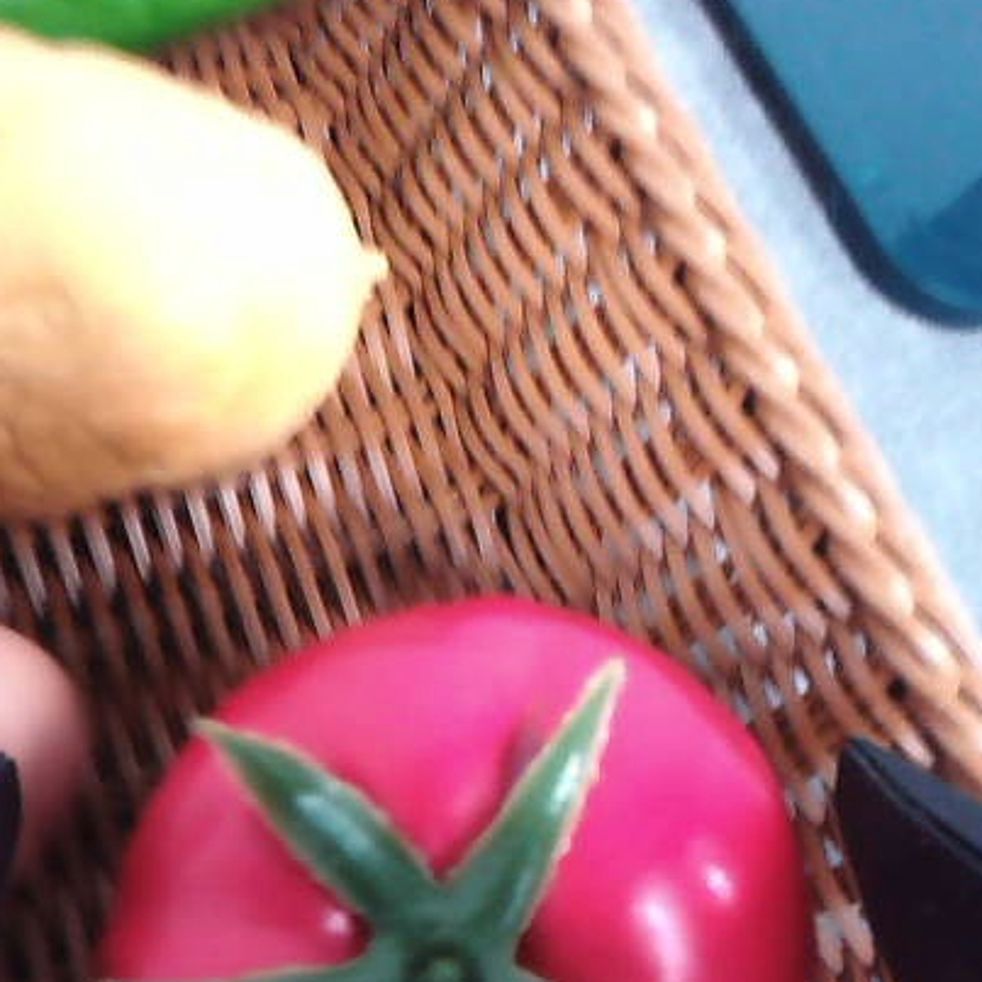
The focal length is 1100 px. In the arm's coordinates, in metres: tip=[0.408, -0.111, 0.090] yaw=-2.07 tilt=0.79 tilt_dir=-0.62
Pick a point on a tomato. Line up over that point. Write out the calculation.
Tomato: at (671, 910)
Spot straight below the gripper: (441, 776)
Gap right in the image: about 0.021 m
Gap up in the image: about -0.015 m
Image right, in the arm's axes = (cos(yaw), sin(yaw)) = (cos(-2.07), sin(-2.07)) = (-0.479, -0.878)
Image up, in the arm's axes = (-sin(yaw), cos(yaw)) = (0.878, -0.479)
Move = gap right * image right + gap up * image up = 0.021 * (-0.479, -0.878) + (-0.015) * (0.878, -0.479) = (-0.023, -0.011) m
Target = tip + move = (0.408, -0.111) + (-0.023, -0.011) = (0.385, -0.122) m
Distance to move = sqrt((-0.023)^2 + (-0.011)^2) = 0.025 m
Lined up already (within 0.02 m)? 0.025 >= 0.02, so no
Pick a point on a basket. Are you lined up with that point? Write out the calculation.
Basket: at (590, 413)
Spot straight below the gripper: (441, 776)
Gap right in the image: about 0.027 m
Gap up in the image: about 0.061 m
Image right, in the arm's axes = (cos(yaw), sin(yaw)) = (cos(-2.07), sin(-2.07)) = (-0.479, -0.878)
Image up, in the arm's axes = (-sin(yaw), cos(yaw)) = (0.878, -0.479)
Move = gap right * image right + gap up * image up = 0.027 * (-0.479, -0.878) + 0.061 * (0.878, -0.479) = (0.041, -0.053) m
Target = tip + move = (0.408, -0.111) + (0.041, -0.053) = (0.449, -0.164) m
Distance to move = sqrt(0.041^2 + (-0.053)^2) = 0.067 m
Lined up (within 0.02 m)? 0.067 >= 0.02, so no
